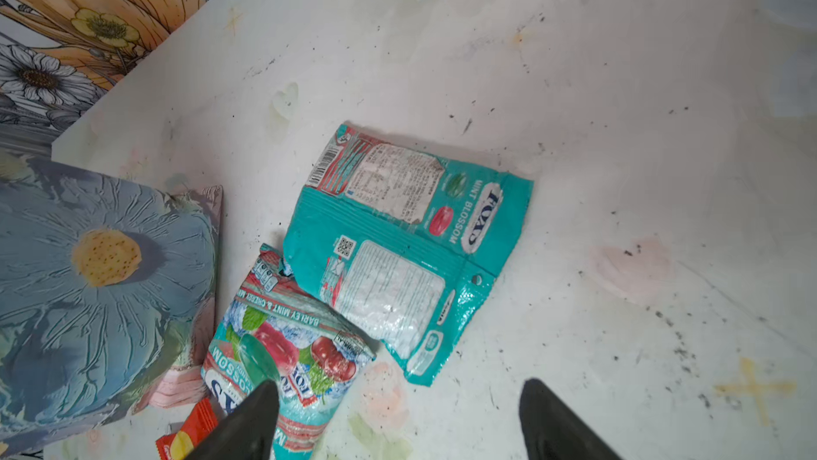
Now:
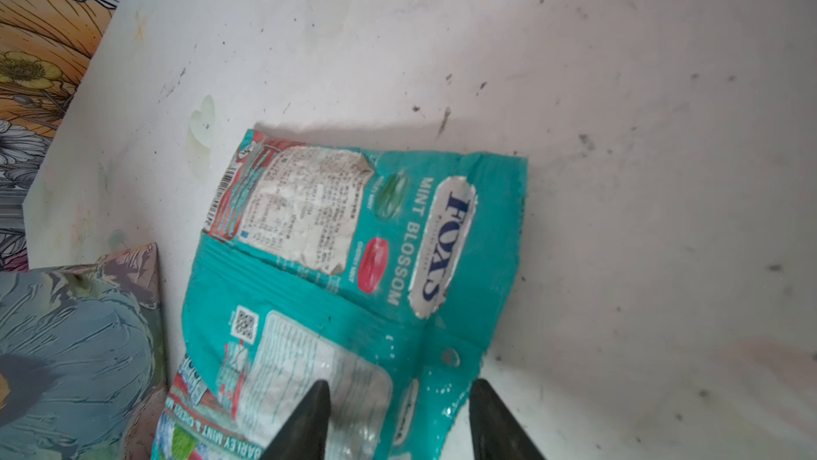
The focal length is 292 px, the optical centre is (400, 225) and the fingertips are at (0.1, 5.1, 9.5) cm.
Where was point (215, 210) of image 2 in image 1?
[321, 174]
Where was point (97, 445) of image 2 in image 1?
[179, 318]
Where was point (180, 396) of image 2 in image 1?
[253, 288]
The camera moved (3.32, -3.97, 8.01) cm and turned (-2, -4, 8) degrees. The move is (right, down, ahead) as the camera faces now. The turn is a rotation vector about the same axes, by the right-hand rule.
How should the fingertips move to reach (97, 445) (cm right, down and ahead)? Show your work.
Same point in image 1: (179, 318)
Lens distortion: small
With the camera's turn undone = (179, 318) rotated by (2, 4, -8) degrees = (225, 330)
Disparity in x = 225 - 97 = 128 px
Pixels from centre = 225 - 400 = -175 px
Depth = (focal length · move right - pixels from centre · move ahead) / disparity = (292 · 3.32 - (-175) · 8.01) / 128 = (969.44 - (-1401.75)) / 128 = 2371.19 / 128 = 18.5 cm
Right of the camera ≈ -19.3 cm
Down from the camera ≈ 12.9 cm
Offset = (right, down, depth) - fingertips = (-19.3, 12.9, 18.5) - (0.1, 5.1, 9.5) = (-19.4, 7.8, 9.0) cm
If I closed now, would that point be between the fingertips? no
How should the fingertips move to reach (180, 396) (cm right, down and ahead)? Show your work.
Same point in image 1: (253, 288)
Lens distortion: small
With the camera's turn undone = (253, 288) rotated by (2, 4, -8) degrees = (288, 293)
Disparity in x = 288 - 180 = 108 px
Pixels from centre = 288 - 400 = -112 px
Depth = (focal length · move right - pixels from centre · move ahead) / disparity = (292 · 3.32 - (-112) · 8.01) / 108 = (969.44 - (-897.12)) / 108 = 1866.56 / 108 = 17.3 cm
Right of the camera ≈ -13.0 cm
Down from the camera ≈ 9.4 cm
Offset = (right, down, depth) - fingertips = (-13.0, 9.4, 17.3) - (0.1, 5.1, 9.5) = (-13.1, 4.3, 7.8) cm
If I closed now, would that point be between the fingertips? no
